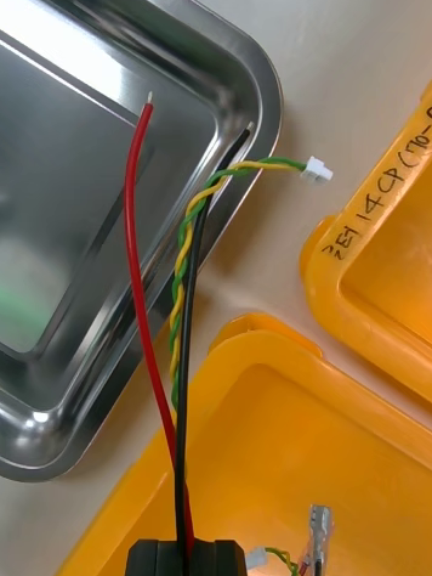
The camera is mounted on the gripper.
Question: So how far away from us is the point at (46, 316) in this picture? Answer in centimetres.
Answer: 26.9

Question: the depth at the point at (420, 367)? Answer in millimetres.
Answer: 201

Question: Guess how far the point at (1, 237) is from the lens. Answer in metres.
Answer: 0.263

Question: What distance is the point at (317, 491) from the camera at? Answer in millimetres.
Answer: 281

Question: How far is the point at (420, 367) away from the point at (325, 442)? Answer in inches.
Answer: 3.8

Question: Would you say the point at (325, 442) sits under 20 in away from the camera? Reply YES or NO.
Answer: YES.

